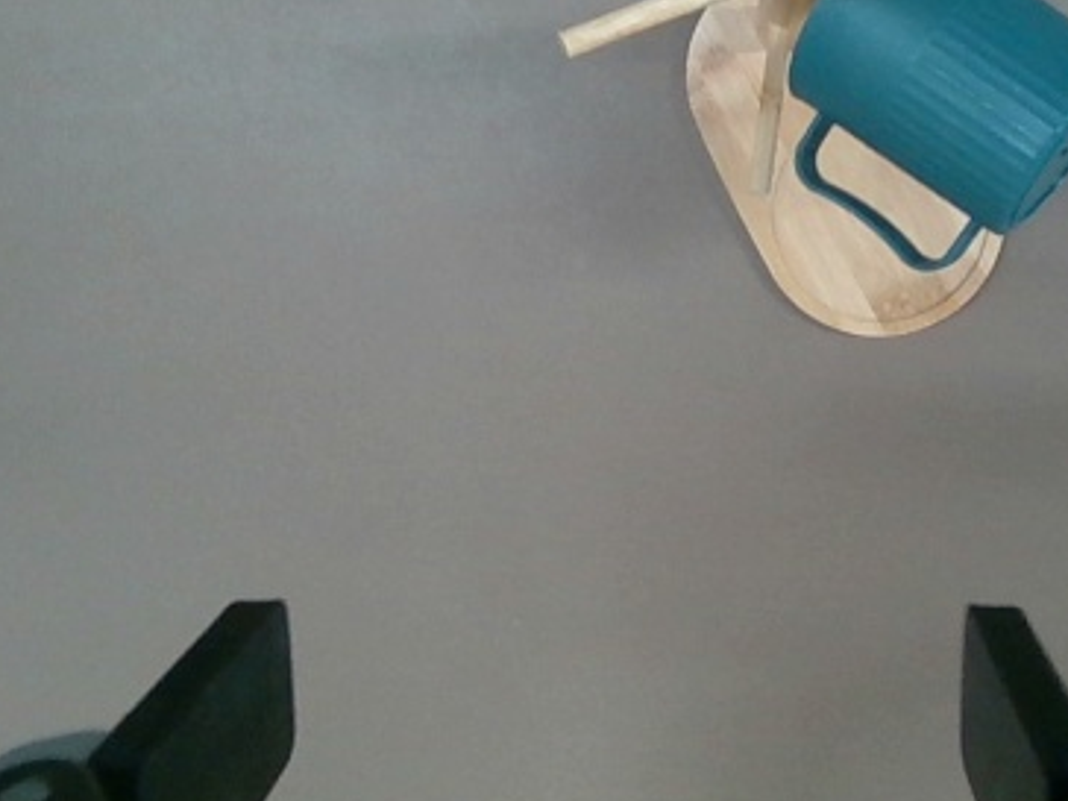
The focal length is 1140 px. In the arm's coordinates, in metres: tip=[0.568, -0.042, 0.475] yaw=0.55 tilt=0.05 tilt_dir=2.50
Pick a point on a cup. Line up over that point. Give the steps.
Cup: pixel (960, 71)
Going straight down, the gripper lands at: (699, 320)
Gap right in the picture ≈ 0.095 m
Gap up in the picture ≈ 0.109 m
Picture right, in the arm's axes = (cos(yaw), sin(yaw)) = (cos(0.55), sin(0.55)) = (0.853, 0.523)
Picture up, in the arm's axes = (-sin(yaw), cos(yaw)) = (-0.523, 0.853)
Move = gap right · picture right + gap up · picture up = 0.095 · (0.853, 0.523) + 0.109 · (-0.523, 0.853) = (0.024, 0.143) m
Goal = tip + move = (0.568, -0.042) + (0.024, 0.143) = (0.592, 0.101) m
Distance to move = √(0.024² + 0.143²) = 0.145 m
Already lined up (within 0.02 m)? 0.145 ≥ 0.02, so no
